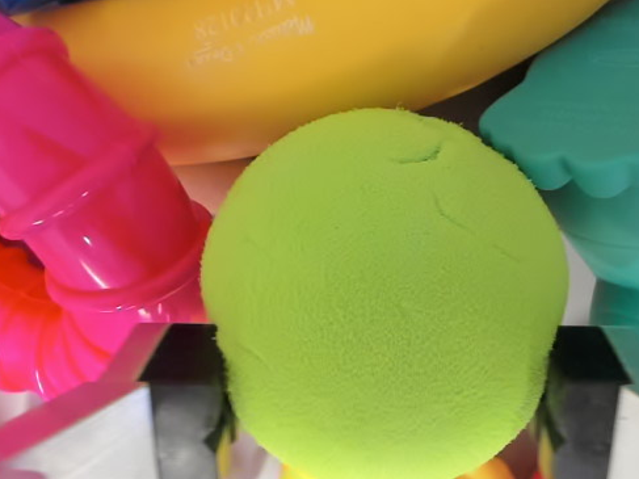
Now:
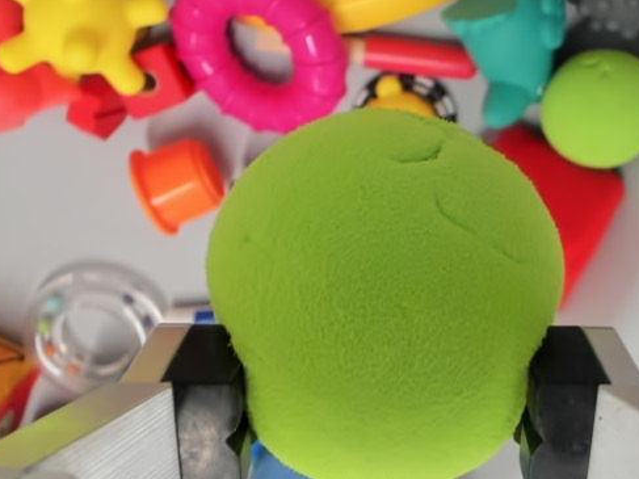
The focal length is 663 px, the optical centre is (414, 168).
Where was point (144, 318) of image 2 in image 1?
out of view
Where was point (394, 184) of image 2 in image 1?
moved
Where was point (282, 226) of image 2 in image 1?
moved
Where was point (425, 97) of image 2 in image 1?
hidden
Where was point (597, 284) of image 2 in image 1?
out of view
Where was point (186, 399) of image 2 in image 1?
on the gripper
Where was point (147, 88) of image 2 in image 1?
out of view
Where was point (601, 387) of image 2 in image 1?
on the gripper
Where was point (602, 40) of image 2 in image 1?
out of view
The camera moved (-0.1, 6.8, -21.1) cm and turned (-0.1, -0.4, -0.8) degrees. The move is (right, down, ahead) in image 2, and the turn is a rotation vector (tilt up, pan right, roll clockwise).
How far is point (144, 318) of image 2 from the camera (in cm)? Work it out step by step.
In image 1: out of view, so can't triangulate
Depth by eye ≈ 40.8 cm
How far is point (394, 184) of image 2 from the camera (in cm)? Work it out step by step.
In image 1: it moved, so can't triangulate
Depth by eye ≈ 9.6 cm
